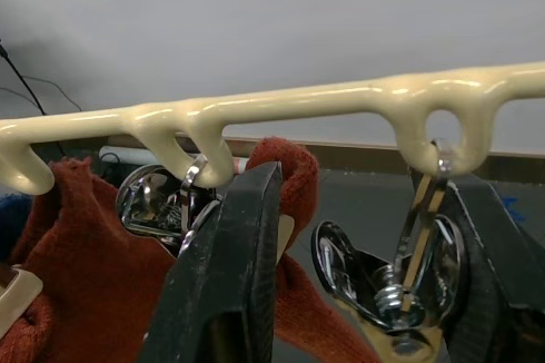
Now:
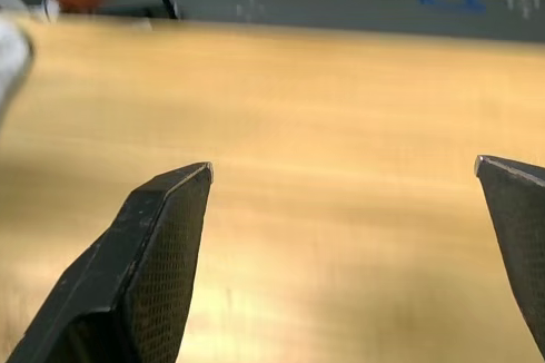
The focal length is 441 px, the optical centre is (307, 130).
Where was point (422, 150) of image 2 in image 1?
out of view
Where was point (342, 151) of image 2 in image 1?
out of view
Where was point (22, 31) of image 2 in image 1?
out of view
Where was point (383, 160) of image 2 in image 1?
out of view
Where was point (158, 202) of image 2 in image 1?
on the gripper
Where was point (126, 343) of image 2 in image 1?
on the gripper
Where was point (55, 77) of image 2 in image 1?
out of view
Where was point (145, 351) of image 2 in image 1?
on the gripper
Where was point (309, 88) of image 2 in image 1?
out of view
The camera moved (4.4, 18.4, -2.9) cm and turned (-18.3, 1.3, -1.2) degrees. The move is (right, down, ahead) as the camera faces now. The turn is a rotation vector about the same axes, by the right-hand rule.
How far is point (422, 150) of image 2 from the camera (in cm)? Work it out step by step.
In image 1: out of view, so can't triangulate
Estimated depth ≈ 26.0 cm
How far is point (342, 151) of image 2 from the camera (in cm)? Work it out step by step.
In image 1: out of view, so can't triangulate
Estimated depth ≈ 26.4 cm
